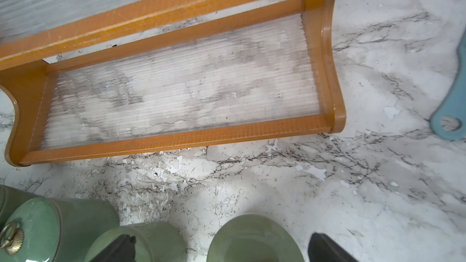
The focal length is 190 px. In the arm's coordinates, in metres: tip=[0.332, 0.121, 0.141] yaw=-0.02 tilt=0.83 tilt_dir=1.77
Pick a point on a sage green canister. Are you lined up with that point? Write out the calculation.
Sage green canister: pixel (52, 229)
Where the gripper would land if lowered straight down: (233, 235)
Offset right in the picture ~ -0.168 m
Offset up in the picture ~ 0.001 m
Picture right, in the arm's axes = (cos(yaw), sin(yaw)) = (cos(-0.02), sin(-0.02)) = (1.000, -0.020)
Picture up, in the arm's axes = (-sin(yaw), cos(yaw)) = (0.020, 1.000)
Move = offset right * picture right + offset up * picture up = -0.168 * (1.000, -0.020) + 0.001 * (0.020, 1.000) = (-0.168, 0.004) m
Target = tip + move = (0.332, 0.121) + (-0.168, 0.004) = (0.164, 0.125) m
Distance to move = sqrt((-0.168)**2 + 0.004**2) = 0.168 m
Lined up (within 0.02 m)? 0.168 >= 0.02, so no
